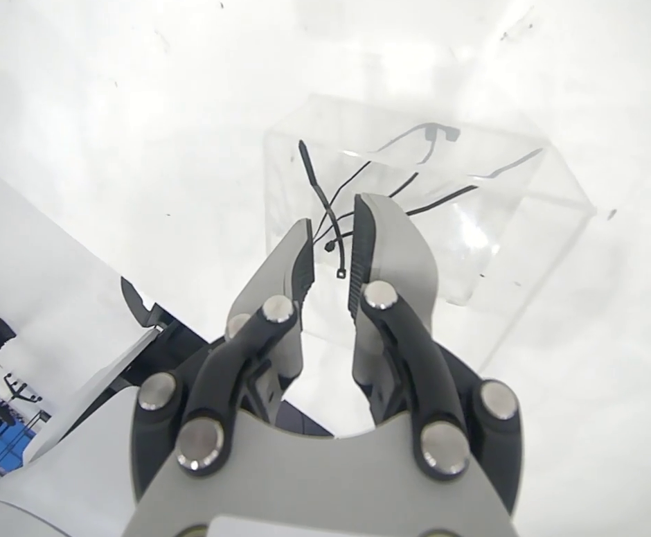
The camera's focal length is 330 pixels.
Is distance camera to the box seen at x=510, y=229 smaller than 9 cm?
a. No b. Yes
a.

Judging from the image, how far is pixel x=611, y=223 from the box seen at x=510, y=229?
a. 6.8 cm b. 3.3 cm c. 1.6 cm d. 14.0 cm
b.

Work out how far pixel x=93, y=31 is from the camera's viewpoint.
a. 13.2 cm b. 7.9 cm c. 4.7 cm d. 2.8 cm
a.

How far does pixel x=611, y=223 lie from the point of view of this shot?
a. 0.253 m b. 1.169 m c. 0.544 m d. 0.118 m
d.

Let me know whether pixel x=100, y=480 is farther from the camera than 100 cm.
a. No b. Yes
a.

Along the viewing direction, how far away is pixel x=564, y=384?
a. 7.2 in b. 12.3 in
a.

